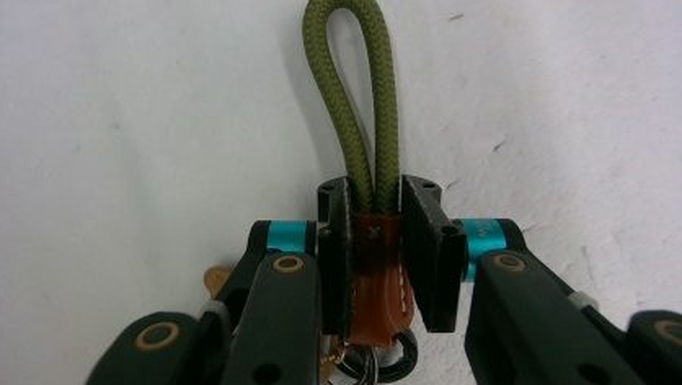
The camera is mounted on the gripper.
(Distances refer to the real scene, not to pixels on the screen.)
Going straight from pixel column 317, row 90 to pixel column 77, row 95 covers 3 inches.
The z-distance from the camera to pixel column 209, row 175 is 4 inches.
distance from pixel column 655, row 172 to pixel column 416, row 84 is roughly 3 inches
Measured in 3D, the distance from pixel column 95, row 33 to pixel column 209, row 175 is 2 inches.
Looking through the camera, pixel column 416, row 84 is about 4 inches away.
Pixel column 317, row 90 is at a depth of 4 inches.
